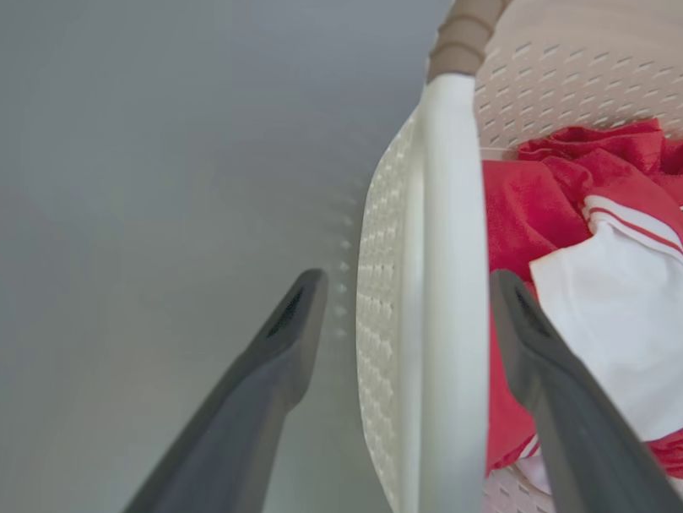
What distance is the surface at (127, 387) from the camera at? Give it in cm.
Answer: ~19.3 cm
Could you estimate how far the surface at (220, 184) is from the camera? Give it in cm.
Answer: ~20.4 cm
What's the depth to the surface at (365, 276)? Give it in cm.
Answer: ~19.1 cm
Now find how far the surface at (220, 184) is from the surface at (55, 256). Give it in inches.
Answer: ~2.9 in
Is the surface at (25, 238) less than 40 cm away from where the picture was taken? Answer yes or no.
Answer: yes
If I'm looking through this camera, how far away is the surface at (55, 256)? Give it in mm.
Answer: ~187 mm
